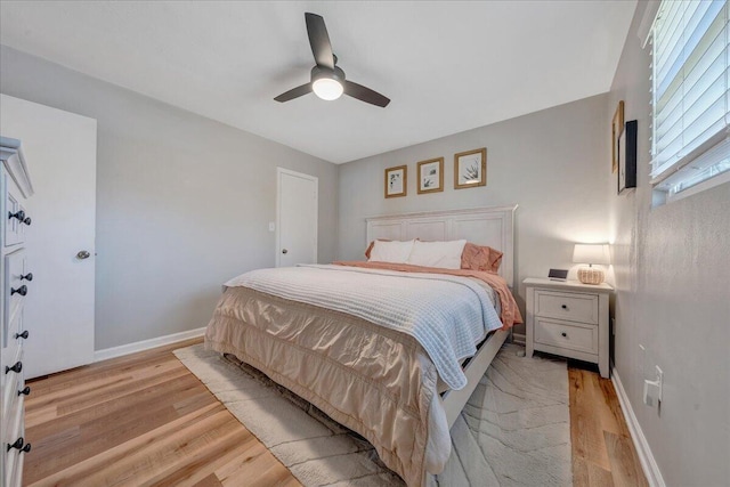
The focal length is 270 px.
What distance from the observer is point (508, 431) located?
1.41 metres

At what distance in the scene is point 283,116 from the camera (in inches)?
111

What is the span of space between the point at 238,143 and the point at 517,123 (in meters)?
3.07

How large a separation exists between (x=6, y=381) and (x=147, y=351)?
2073 mm

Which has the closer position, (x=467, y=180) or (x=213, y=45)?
(x=213, y=45)

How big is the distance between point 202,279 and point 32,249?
1.21 metres

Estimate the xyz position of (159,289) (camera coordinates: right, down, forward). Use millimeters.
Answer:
(-1970, 437, 2570)

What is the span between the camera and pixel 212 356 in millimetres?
2281

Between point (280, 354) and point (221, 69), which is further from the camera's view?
point (221, 69)

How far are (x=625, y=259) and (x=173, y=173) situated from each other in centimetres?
372

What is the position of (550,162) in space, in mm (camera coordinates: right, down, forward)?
(1810, -791, 2623)

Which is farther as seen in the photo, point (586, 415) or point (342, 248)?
point (342, 248)

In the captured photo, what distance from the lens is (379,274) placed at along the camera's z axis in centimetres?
215

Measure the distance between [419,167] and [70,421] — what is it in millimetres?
3685

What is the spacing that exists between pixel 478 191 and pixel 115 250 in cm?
358

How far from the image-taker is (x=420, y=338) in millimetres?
1085

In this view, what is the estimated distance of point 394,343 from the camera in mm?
1184

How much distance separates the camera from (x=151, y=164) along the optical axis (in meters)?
2.50

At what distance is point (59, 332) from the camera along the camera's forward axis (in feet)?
6.52

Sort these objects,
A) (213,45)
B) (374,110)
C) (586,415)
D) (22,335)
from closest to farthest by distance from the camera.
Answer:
(22,335) → (586,415) → (213,45) → (374,110)

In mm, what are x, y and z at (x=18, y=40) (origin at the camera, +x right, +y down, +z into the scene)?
(-2340, -1372, 1815)

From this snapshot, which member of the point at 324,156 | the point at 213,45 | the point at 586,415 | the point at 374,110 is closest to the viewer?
the point at 586,415

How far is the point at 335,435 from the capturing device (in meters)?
1.38
